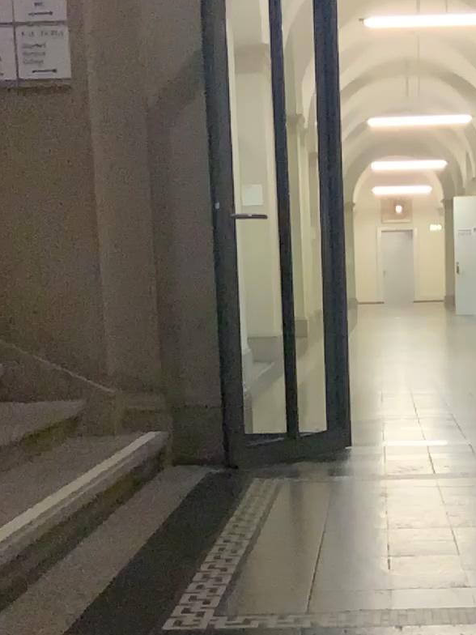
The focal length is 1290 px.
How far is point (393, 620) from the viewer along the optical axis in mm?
2873

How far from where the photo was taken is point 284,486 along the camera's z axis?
15.7ft

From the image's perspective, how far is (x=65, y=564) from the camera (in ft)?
11.6

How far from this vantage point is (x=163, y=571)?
137 inches
